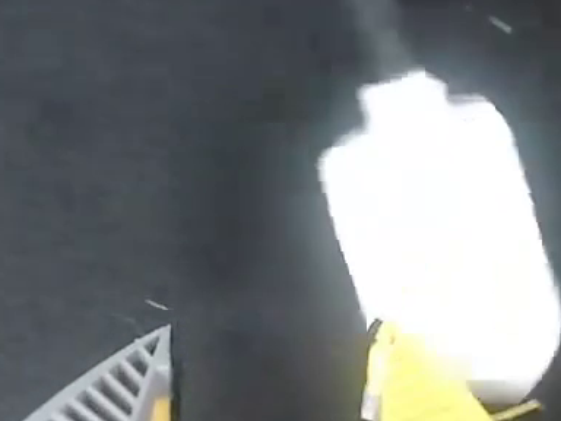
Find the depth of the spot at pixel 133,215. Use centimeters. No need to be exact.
13
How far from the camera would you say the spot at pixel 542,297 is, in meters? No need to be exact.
0.14
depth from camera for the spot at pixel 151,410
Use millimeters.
104
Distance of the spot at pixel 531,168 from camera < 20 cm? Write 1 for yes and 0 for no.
1
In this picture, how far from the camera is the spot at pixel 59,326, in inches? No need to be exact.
5
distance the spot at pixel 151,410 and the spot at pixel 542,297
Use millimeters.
85
